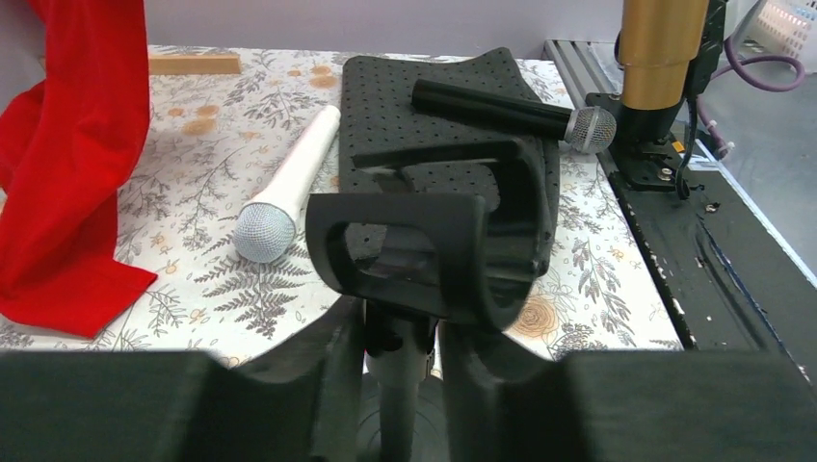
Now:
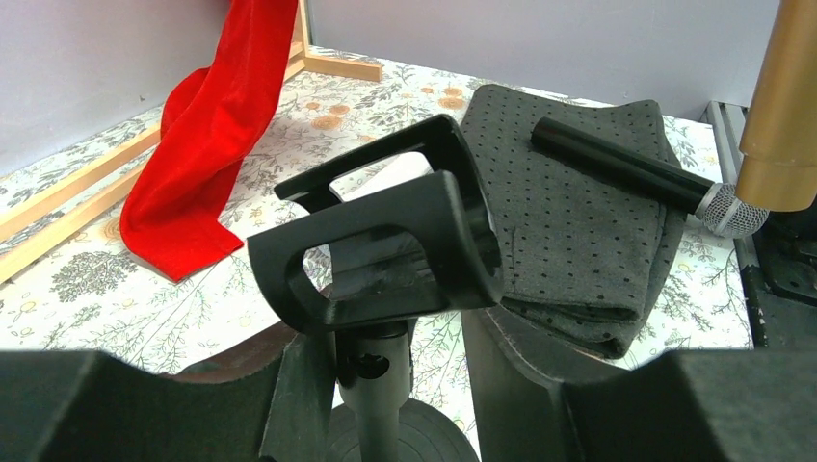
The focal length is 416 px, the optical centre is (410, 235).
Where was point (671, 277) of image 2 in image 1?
[561, 197]
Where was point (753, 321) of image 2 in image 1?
[627, 215]
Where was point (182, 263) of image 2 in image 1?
[90, 316]
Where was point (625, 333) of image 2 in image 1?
[543, 252]
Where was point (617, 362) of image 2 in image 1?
[542, 280]
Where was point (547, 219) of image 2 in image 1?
[450, 173]
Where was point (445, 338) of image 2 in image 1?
hidden
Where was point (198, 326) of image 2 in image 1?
hidden
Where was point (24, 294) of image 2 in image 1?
out of view
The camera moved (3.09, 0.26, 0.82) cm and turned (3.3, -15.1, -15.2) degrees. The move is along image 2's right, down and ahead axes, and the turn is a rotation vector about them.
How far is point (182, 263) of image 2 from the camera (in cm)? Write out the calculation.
In image 1: (90, 316)
Lens distortion: small
Corrected for the turn = (90, 316) rotated by (-3.3, 15.1, 15.2) degrees = (225, 265)
Disparity in x = 225 - 182 = 43 px
Pixels from centre = 225 - 410 = -185 px
Depth = (focal length * move right - pixels from centre * move ahead) / disparity = (416 * 3.09 - (-185) * 0.82) / 43 = (1285.44 - (-151.7)) / 43 = 1437.14 / 43 = 33.4 cm
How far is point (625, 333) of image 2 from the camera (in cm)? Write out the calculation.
In image 1: (543, 252)
Lens distortion: small
Corrected for the turn = (543, 252) rotated by (-3.3, 15.1, 15.2) degrees = (664, 335)
Disparity in x = 664 - 625 = 39 px
Pixels from centre = 664 - 410 = 254 px
Depth = (focal length * move right - pixels from centre * move ahead) / disparity = (416 * 3.09 - 254 * 0.82) / 39 = (1285.44 - 208.28) / 39 = 1077.16 / 39 = 27.6 cm
